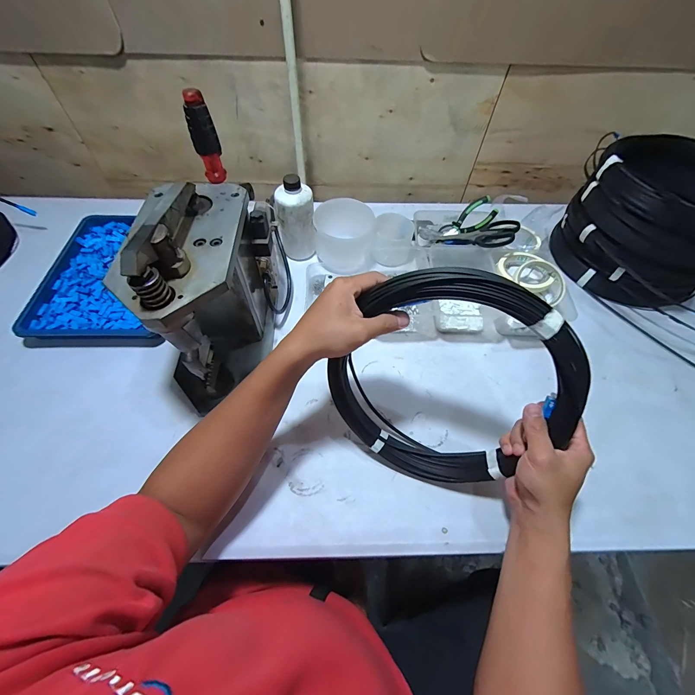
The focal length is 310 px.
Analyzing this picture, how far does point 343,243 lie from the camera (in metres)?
0.642

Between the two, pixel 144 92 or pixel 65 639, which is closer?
pixel 65 639

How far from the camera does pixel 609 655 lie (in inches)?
34.19

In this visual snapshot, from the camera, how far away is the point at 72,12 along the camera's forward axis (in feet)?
1.811

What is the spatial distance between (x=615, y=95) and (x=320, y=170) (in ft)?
2.293

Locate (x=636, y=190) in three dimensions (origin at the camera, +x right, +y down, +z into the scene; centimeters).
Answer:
(46.7, -25.4, 50.6)

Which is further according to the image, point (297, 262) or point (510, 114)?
point (510, 114)

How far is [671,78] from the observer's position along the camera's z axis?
69.0 cm

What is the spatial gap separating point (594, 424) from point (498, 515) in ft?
0.805

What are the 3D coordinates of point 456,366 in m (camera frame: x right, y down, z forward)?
(0.194, 0.034, 0.556)

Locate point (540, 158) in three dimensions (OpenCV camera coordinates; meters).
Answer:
(0.512, -0.500, 0.827)

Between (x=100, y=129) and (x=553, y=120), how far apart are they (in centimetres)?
107.6

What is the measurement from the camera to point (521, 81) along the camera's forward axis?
69.0 centimetres

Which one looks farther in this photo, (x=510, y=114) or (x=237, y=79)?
(x=510, y=114)

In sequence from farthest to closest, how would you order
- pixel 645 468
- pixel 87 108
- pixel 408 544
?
pixel 87 108, pixel 645 468, pixel 408 544

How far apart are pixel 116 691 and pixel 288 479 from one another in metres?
0.275

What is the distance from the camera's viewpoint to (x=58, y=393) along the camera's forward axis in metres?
0.500

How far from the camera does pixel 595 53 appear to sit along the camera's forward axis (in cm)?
64.1

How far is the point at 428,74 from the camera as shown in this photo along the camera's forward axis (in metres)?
0.682

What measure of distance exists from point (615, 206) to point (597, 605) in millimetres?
1125

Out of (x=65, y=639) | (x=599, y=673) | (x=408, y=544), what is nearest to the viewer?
(x=65, y=639)

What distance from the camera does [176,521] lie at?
317mm

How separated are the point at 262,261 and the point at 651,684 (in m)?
1.449
